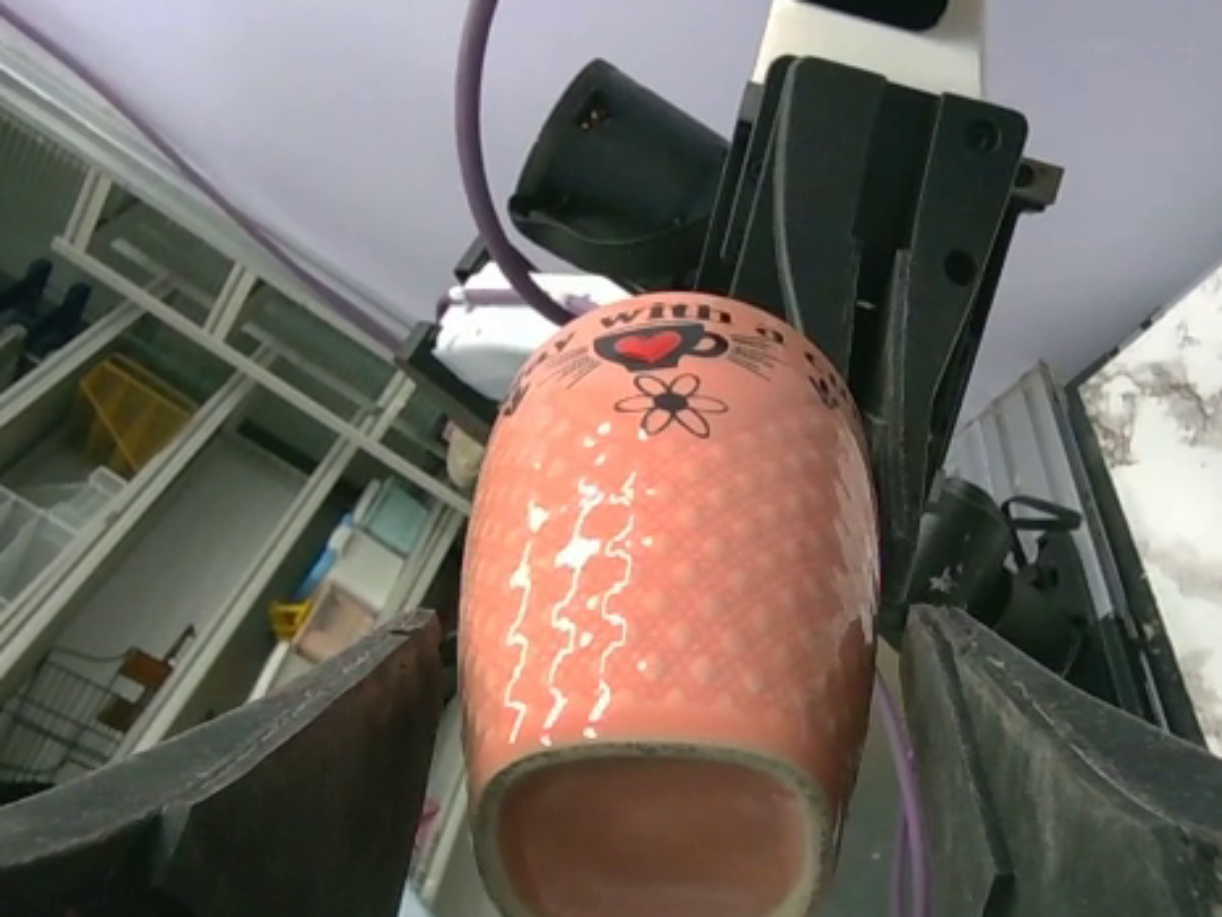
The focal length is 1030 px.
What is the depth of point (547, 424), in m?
0.15
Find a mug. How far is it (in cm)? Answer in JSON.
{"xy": [671, 595], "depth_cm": 12.2}
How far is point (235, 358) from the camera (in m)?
2.64
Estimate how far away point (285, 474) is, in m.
2.80
